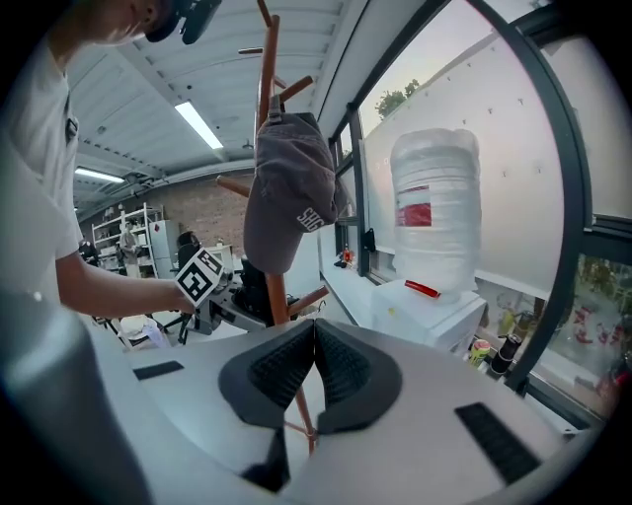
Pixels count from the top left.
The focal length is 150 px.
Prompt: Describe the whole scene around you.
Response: You are in a workshop-like room with a white ceiling, strip lights, a brick wall and shelves at the back, and large dark-framed windows on the right. A wooden stand with a grey cap hanging on it is right in front of your dark gripper fingers. On the left, a person in a white top stands with an arm near a black-and-white square marker.

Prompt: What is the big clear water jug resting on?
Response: It is resting on top of a white water dispenser.

Prompt: Depth of point (447, 243) from the viewer in meters? Reply in plain English.
Response: Depth: 0.292 meters.

Prompt: Please tell me the depth of point (362, 155) as seen from the camera. (in meters) Reply in plain English.
Response: Close to 1.542 meters.

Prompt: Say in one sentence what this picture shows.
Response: A fisheye view from above your gripper shows a cap hanging on a wooden coat stand, with a person to the left and a water dispenser by the windows to the right.

Prompt: Which sits further from the lens, the point at (285, 186) or the large bottle at (434, 217)? Reply in plain English.
Response: It would be the large bottle.

